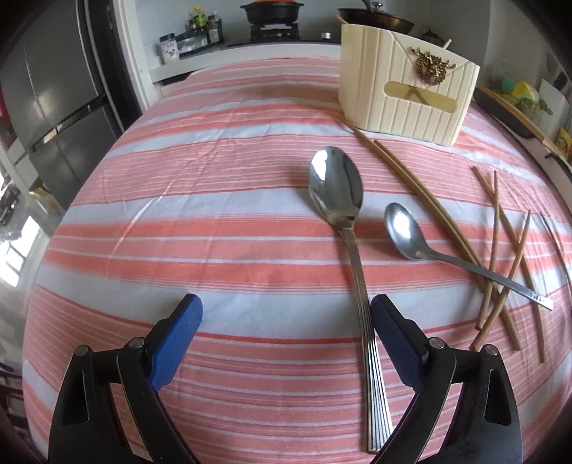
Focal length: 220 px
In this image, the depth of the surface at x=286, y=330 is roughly one hundred eight millimetres.
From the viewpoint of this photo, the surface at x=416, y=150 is one hundred ninety-seven millimetres away.
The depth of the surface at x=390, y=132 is two hundred seventeen millimetres.
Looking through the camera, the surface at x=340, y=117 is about two hundred forty millimetres away.
